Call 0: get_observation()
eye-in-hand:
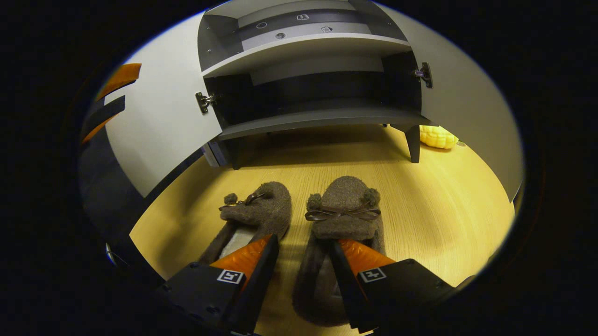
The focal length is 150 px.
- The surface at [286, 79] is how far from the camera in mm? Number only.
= 436
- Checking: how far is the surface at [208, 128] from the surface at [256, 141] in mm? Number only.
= 302
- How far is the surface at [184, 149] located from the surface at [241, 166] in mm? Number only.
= 204
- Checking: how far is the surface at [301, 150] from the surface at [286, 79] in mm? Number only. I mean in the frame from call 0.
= 308
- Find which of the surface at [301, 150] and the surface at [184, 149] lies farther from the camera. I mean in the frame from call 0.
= surface at [301, 150]
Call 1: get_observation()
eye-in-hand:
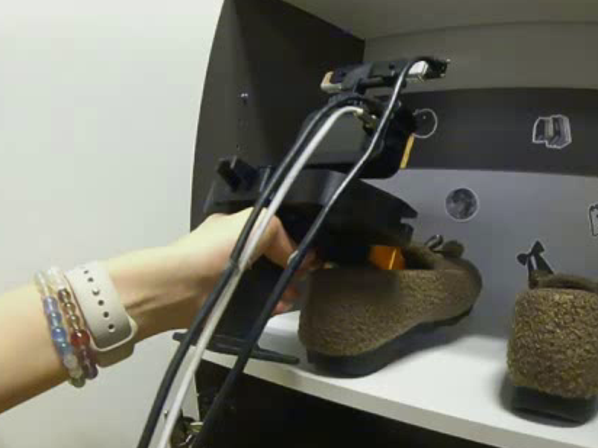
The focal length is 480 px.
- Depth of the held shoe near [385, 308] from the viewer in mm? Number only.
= 319
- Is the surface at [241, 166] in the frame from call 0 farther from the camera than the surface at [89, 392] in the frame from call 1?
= yes
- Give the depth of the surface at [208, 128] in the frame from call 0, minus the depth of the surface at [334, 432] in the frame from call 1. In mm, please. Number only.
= -284
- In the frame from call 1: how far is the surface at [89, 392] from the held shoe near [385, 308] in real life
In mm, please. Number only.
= 257
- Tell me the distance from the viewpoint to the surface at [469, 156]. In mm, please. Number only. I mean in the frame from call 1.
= 519
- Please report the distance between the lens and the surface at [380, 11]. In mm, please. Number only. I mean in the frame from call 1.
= 550
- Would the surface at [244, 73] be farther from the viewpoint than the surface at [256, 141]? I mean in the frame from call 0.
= no
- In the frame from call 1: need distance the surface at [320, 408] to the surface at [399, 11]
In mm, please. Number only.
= 602
